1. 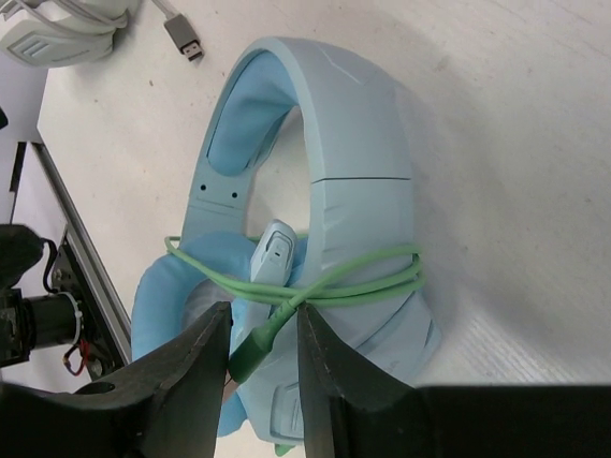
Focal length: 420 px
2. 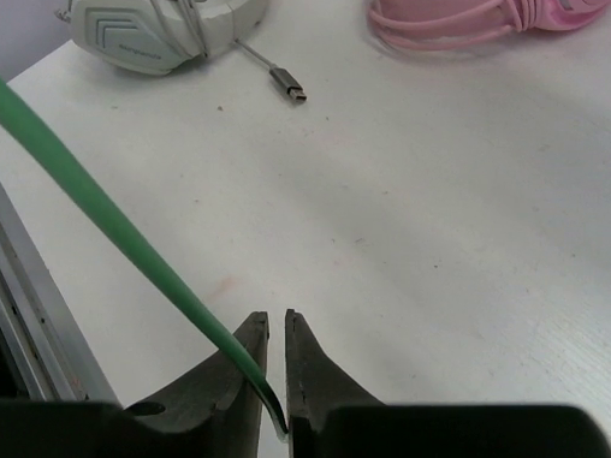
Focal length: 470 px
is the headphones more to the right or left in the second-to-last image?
Left.
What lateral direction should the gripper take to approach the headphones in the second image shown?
Right.
